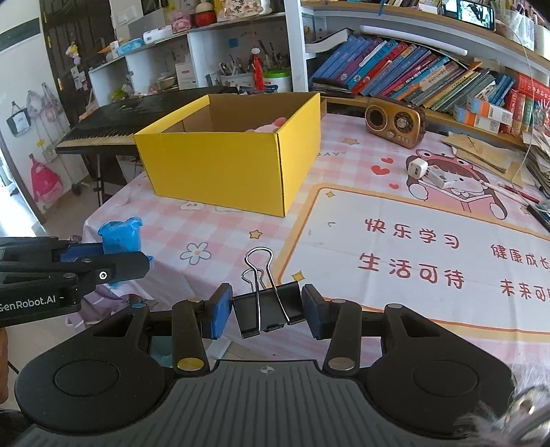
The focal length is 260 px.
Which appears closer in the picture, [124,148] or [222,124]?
[222,124]

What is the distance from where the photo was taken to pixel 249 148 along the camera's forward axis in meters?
0.286

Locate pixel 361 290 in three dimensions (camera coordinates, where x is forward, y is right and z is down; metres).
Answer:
(0.248, 0.099, 0.064)

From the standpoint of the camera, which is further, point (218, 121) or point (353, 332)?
point (218, 121)

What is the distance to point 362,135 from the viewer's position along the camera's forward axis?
530mm

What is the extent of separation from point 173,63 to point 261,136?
3.836ft

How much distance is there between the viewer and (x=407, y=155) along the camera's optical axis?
0.451m

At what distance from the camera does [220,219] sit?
1.164 feet

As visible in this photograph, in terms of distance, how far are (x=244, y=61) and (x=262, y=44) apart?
0.105 metres

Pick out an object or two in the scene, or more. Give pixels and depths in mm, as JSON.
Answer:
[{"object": "black binder clip", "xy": [266, 308], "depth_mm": 127}, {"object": "yellow box", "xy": [220, 172], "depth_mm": 329}]

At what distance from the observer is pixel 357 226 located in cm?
31.8

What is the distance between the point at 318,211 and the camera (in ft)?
1.141

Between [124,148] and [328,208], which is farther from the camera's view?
[124,148]

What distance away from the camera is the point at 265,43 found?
2.690 feet

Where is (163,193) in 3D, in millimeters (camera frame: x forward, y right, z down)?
(413, -176, -60)

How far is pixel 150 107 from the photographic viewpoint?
2.610ft

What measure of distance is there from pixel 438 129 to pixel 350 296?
62.1 cm

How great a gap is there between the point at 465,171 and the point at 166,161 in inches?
22.22
